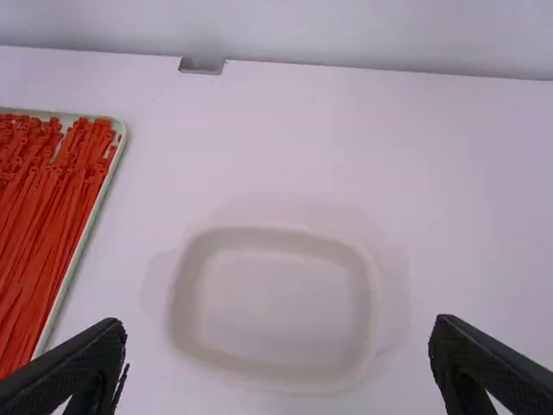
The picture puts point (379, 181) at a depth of 39.4 cm.
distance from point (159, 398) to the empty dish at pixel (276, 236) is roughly 18.6 cm
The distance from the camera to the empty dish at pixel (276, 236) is 34.5 cm.
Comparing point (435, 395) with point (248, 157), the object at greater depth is point (248, 157).
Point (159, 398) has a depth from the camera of 31.0 cm.
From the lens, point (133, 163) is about 42.1 cm away.
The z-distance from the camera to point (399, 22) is 42.0 cm.
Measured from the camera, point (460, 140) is 41.2 cm away.
